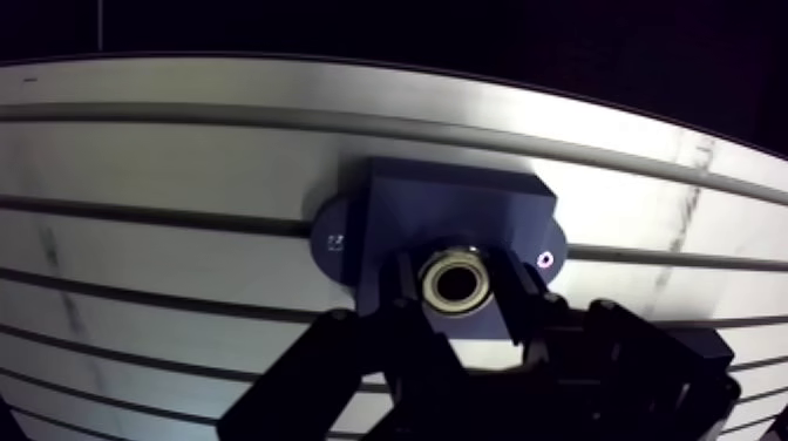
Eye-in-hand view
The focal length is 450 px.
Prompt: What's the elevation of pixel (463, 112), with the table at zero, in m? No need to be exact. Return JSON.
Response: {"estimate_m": 0.00}

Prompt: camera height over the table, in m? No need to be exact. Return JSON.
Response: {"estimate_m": 0.18}

